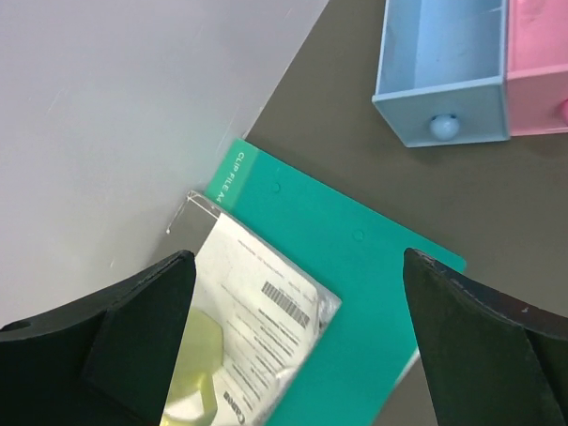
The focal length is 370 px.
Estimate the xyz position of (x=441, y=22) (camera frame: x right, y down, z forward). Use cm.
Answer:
(13.2, -15.9, 29.9)

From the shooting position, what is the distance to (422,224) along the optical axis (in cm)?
26.8

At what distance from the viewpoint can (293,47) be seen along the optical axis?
37.0cm

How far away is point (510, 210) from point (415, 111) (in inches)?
3.66

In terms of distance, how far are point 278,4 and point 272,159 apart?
0.470 feet

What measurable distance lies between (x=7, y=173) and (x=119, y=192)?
0.080 m

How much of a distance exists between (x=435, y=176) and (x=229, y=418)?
0.844ft

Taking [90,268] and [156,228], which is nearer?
[90,268]

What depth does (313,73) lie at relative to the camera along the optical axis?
0.358m

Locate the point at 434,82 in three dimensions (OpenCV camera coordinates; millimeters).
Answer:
(120, -105, 288)

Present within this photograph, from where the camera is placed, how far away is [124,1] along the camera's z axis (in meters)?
0.247

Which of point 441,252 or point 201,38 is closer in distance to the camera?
point 441,252

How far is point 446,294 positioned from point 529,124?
0.626 feet

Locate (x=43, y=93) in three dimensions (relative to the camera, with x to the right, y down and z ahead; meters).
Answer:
(-0.156, -0.078, 0.240)

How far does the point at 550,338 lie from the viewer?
6.1 centimetres

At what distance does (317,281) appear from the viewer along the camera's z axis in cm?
29.2

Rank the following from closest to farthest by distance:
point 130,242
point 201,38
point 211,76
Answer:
point 201,38
point 211,76
point 130,242

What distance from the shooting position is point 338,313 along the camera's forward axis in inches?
10.96

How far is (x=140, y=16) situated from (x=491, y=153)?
0.877 ft

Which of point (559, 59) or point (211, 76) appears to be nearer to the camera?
point (559, 59)

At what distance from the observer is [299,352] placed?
0.278 m

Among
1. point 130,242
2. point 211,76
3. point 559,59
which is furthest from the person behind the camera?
point 130,242

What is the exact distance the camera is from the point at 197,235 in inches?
13.94
